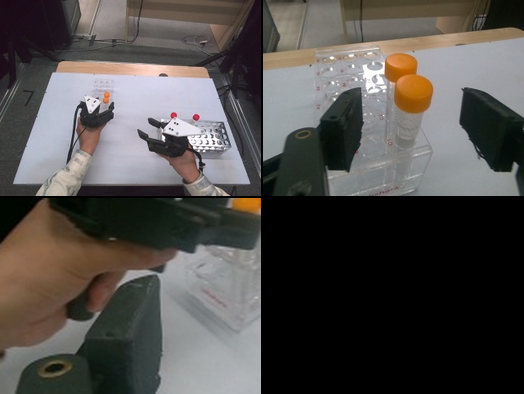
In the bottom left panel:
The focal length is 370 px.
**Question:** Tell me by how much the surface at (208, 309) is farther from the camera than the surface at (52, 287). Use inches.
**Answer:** 5.0 inches

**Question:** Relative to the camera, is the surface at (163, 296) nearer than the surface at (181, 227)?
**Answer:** No

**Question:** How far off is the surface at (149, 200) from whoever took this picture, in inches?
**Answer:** 7.9 inches

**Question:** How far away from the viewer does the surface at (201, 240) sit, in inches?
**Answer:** 8.4 inches

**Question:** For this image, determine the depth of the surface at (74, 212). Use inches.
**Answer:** 8.2 inches

